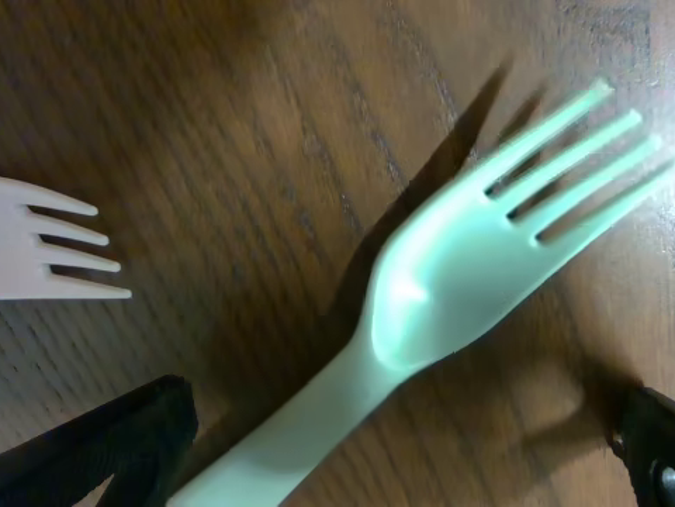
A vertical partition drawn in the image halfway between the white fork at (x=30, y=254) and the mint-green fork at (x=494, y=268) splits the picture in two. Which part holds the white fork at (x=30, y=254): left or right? left
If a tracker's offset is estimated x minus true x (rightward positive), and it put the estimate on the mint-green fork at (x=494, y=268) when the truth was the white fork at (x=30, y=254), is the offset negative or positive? positive
